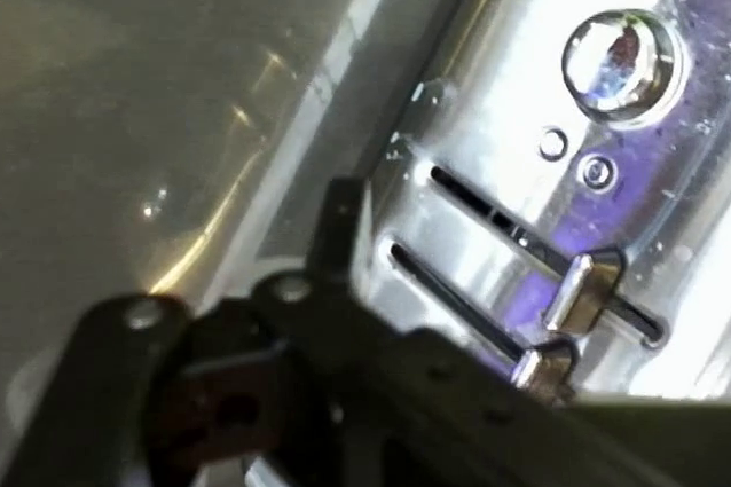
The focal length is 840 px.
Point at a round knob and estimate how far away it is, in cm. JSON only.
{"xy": [620, 67], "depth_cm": 26.1}
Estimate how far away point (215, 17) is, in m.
0.294
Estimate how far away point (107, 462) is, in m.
0.083
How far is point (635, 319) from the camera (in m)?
0.262
